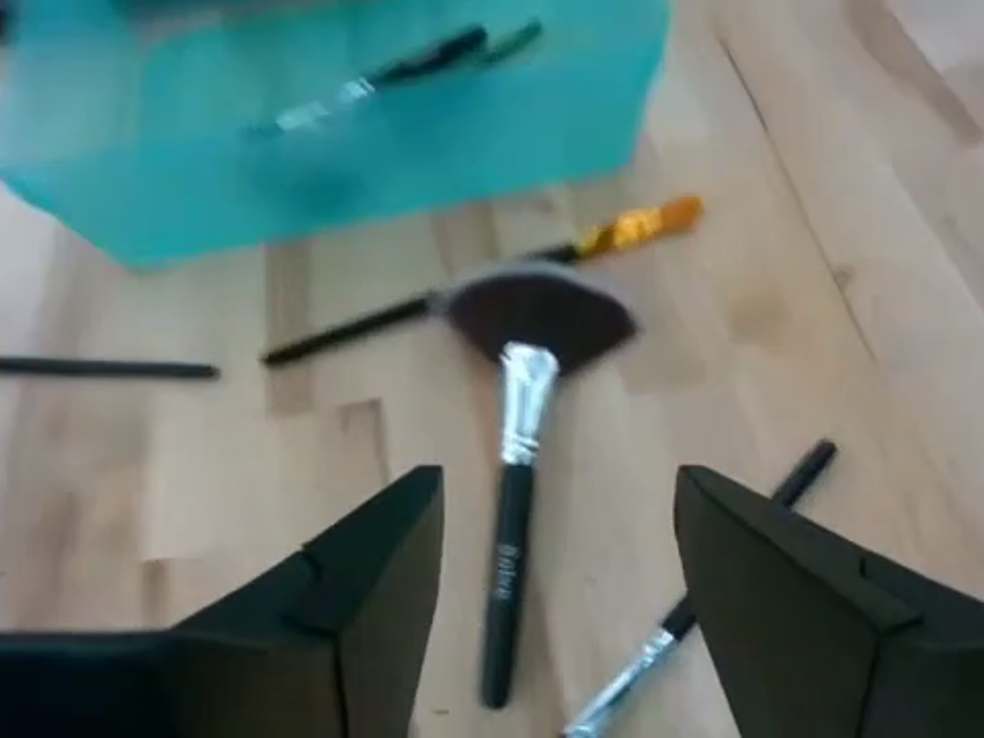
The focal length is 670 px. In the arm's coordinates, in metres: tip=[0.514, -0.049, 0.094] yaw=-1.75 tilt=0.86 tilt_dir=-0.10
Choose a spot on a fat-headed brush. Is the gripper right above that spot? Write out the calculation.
Fat-headed brush: at (515, 443)
Spot straight below the gripper: (573, 610)
Gap right in the image ≈ -0.016 m
Gap up in the image ≈ 0.054 m
Image right, in the arm's axes = (cos(yaw), sin(yaw)) = (cos(-1.75), sin(-1.75)) = (-0.178, -0.984)
Image up, in the arm's axes = (-sin(yaw), cos(yaw)) = (0.984, -0.178)
Move = gap right × image right + gap up × image up = -0.016 × (-0.178, -0.984) + 0.054 × (0.984, -0.178) = (0.056, 0.006) m
New position = tip + move = (0.514, -0.049) + (0.056, 0.006) = (0.570, -0.043) m
Distance to move = √(0.056² + 0.006²) = 0.056 m
Lined up (within 0.02 m)? 0.056 ≥ 0.02, so no
